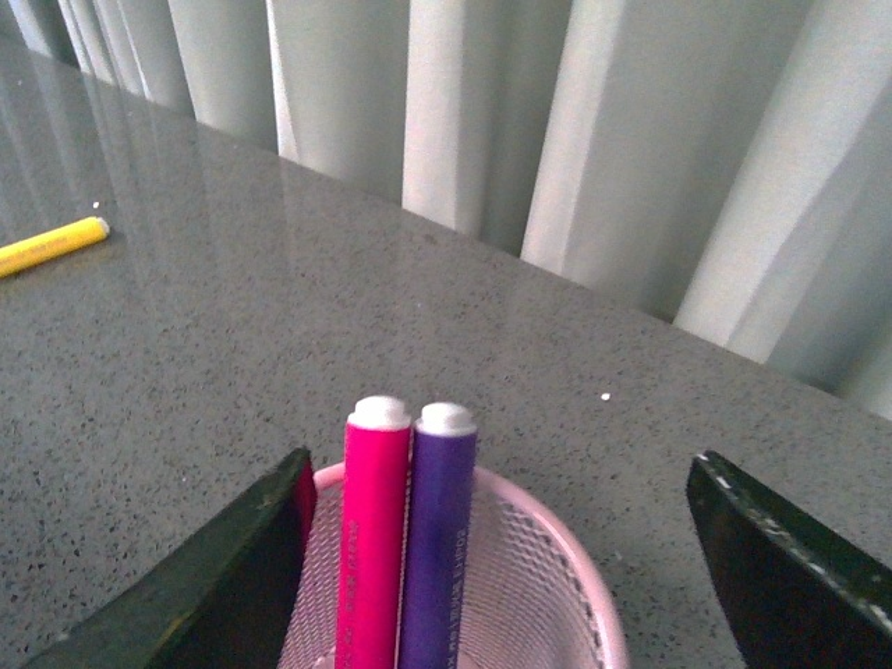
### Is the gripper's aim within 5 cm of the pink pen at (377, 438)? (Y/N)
Y

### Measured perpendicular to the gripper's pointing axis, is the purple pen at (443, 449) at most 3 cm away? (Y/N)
Y

